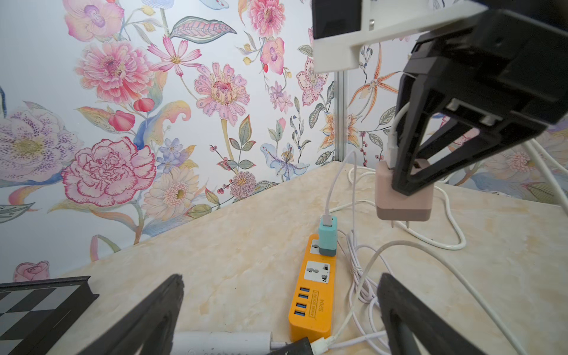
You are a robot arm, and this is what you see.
Self-check: in my camera frame, up or down to aim at the chessboard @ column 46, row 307?
A. up
B. down
B.
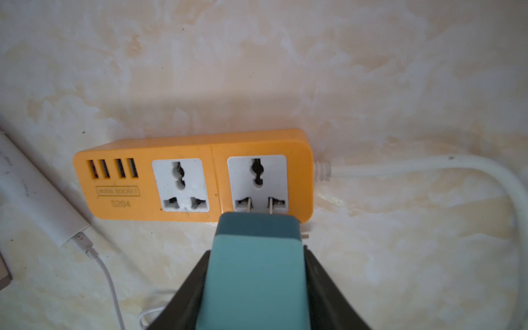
Self-check: in my camera frame, up or down to aim at the orange plastic power strip?
A. up
B. down
A.
